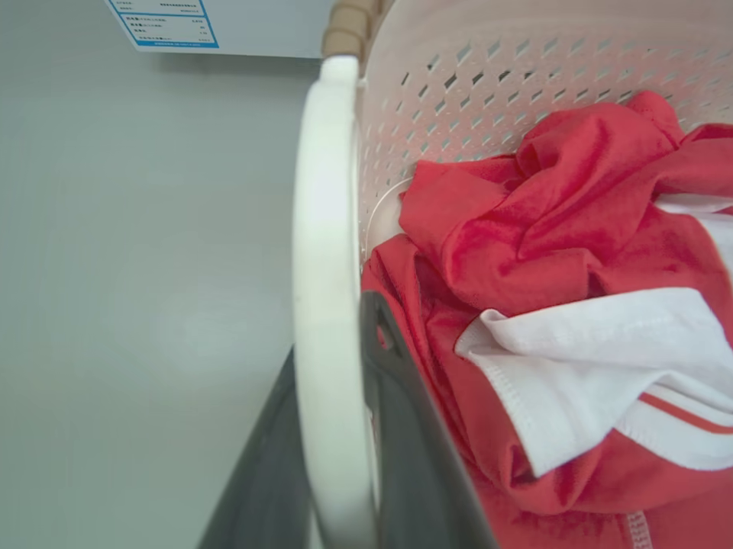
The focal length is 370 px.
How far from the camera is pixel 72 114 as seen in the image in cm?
30.0

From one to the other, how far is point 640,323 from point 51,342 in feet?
1.21

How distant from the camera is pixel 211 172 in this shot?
1.022ft

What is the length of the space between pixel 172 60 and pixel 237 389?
29.1 centimetres

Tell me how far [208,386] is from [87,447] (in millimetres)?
98

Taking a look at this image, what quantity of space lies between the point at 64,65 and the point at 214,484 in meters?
0.38

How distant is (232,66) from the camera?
1.080 feet

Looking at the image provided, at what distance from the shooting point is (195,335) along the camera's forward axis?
285 millimetres

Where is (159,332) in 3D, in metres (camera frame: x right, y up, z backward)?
(-0.162, -0.045, -0.281)

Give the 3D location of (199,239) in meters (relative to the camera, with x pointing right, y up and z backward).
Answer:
(-0.137, 0.029, -0.300)

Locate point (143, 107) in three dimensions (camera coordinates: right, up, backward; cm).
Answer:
(-19.2, 14.5, -31.1)

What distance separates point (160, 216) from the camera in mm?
298

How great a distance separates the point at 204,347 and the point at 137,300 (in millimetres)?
66

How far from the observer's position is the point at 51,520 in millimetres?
242

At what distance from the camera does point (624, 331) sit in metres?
0.14

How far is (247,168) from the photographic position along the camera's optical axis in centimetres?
31.7

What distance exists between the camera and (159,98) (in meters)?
0.32

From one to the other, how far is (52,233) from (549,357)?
1.172 ft
